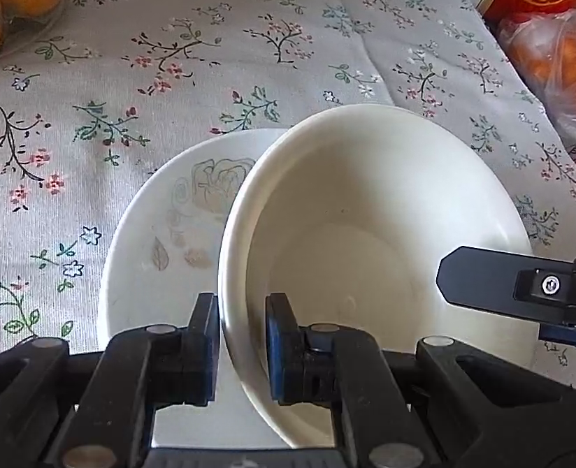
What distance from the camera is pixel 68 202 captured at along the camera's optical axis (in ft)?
0.711

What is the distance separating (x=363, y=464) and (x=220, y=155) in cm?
16.9

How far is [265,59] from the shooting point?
327mm

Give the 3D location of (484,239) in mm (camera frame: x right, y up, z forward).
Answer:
(68, -3, 171)

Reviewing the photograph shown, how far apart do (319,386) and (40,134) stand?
19.6 cm

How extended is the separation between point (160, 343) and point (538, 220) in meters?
0.323

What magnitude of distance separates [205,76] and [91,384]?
24.8cm

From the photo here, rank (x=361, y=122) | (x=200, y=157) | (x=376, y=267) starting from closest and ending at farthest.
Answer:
(x=361, y=122)
(x=376, y=267)
(x=200, y=157)

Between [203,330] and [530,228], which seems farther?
[530,228]

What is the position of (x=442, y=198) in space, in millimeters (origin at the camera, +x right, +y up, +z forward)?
(53, 11, 173)

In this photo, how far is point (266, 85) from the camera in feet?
1.021

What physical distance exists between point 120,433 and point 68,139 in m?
0.202

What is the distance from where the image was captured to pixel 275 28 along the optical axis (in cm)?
34.9

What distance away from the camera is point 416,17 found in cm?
44.8

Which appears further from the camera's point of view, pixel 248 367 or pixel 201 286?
pixel 201 286

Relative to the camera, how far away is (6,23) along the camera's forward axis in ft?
0.758

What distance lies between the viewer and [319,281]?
6.77 inches

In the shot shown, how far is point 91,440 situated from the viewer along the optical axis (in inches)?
2.45

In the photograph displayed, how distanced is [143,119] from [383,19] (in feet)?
0.848

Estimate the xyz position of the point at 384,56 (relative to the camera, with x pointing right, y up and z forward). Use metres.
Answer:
(0.077, 0.137, 0.385)

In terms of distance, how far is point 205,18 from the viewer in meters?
0.328

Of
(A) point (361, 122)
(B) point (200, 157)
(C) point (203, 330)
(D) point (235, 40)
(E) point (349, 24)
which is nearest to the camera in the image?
(C) point (203, 330)

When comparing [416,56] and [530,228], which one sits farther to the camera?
[416,56]
